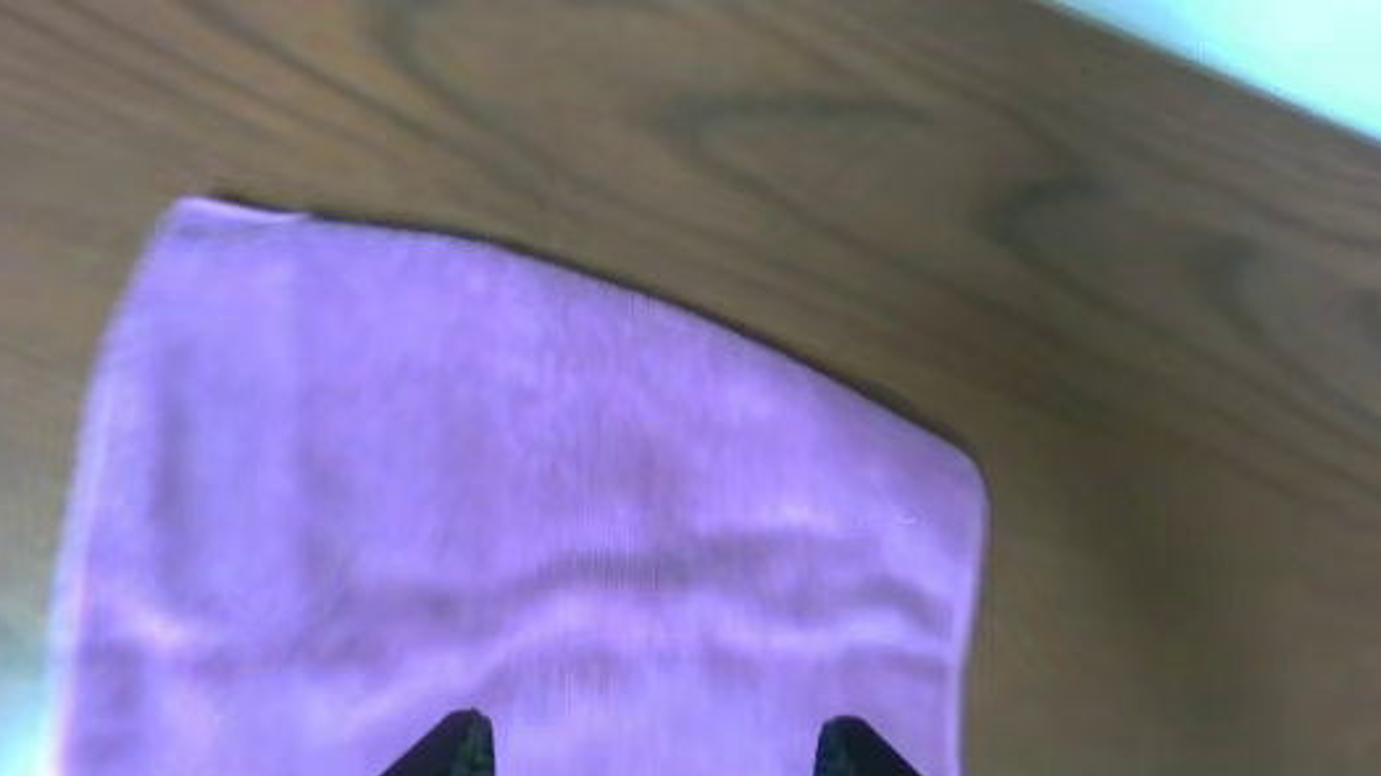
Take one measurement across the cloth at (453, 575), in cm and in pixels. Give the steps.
Physical span ≈ 31.3 cm
Edge pixels: (62, 566), (974, 588)
Span in the image = √((974 - 62)² + (588 - 566)²) = 912 px
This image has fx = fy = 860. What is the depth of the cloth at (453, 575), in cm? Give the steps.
Distance from the camera = focal length × physical span / span in the image = 860 × 31.3 / 912 = 29.5 cm
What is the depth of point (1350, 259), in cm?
35.3
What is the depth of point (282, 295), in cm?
28.5
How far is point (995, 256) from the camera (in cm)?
32.8
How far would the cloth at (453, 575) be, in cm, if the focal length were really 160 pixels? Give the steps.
Distance from the camera = focal length × physical span / span in the image = 160 × 31.3 / 912 = 5.5 cm
